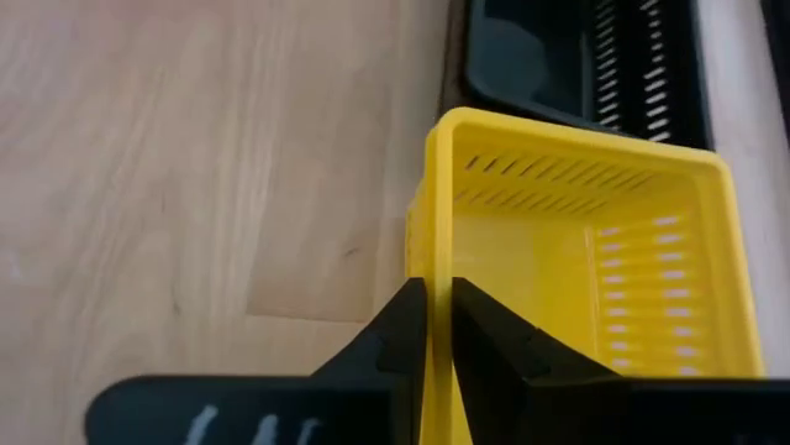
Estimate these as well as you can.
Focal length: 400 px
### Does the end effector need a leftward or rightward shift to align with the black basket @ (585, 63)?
right

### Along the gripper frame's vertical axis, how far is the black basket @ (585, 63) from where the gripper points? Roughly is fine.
up 6 centimeters

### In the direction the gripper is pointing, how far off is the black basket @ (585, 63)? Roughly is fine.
15 centimeters

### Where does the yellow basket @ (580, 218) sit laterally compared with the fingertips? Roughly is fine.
right 7 centimeters

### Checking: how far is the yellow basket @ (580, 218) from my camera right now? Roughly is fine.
18 centimeters

